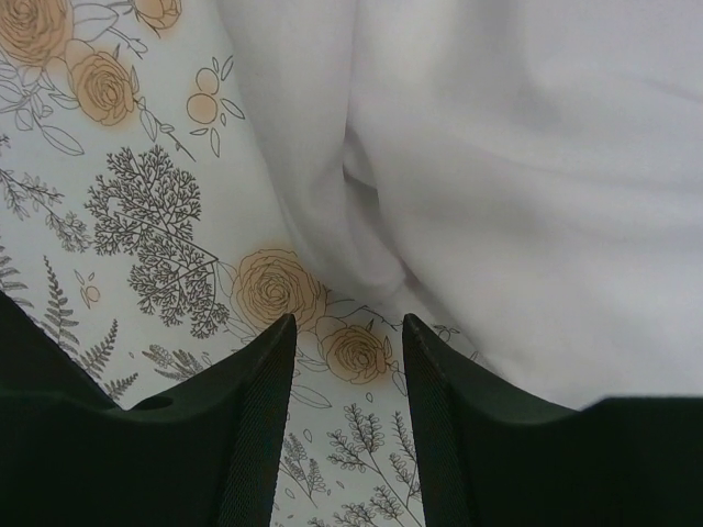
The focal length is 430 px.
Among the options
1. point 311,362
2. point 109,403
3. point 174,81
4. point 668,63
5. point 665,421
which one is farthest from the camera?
point 109,403

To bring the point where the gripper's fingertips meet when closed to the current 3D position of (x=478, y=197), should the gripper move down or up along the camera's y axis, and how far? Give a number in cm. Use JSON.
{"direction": "up", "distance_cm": 4.2}

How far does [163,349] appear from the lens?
19.9 cm

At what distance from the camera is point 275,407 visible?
108 mm

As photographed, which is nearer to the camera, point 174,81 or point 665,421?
point 665,421

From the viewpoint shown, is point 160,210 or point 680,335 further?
point 160,210

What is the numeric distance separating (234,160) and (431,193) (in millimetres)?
77

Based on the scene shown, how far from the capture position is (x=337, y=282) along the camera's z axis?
0.557 feet

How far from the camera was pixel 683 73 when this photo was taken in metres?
0.130

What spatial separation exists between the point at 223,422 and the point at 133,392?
171 millimetres

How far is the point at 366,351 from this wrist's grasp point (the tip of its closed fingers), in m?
0.034

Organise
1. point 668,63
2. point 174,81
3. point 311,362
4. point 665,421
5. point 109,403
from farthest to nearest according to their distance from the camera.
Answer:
point 109,403 → point 311,362 → point 174,81 → point 668,63 → point 665,421

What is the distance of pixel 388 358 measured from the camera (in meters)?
0.178

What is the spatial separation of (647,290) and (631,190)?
3.2 cm

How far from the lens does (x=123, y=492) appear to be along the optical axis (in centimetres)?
4.5

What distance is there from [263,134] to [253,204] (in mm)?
29

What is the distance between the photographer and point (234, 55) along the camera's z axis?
6.03 inches

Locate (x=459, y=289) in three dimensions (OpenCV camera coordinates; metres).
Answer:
(0.038, 0.007, 0.153)

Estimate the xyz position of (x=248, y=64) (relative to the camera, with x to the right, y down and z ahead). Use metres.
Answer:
(-0.035, -0.070, 0.147)

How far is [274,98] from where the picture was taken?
0.144 metres

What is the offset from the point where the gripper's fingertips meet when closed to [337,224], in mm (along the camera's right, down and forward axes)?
(-4, -35, 7)

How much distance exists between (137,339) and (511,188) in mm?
173

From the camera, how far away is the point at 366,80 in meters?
0.146

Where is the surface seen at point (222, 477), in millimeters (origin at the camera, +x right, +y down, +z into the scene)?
(-20, 33, 67)

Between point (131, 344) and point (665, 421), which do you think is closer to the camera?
point (665, 421)

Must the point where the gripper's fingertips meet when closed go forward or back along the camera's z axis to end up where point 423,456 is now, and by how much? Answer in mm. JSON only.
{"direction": "back", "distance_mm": 45}
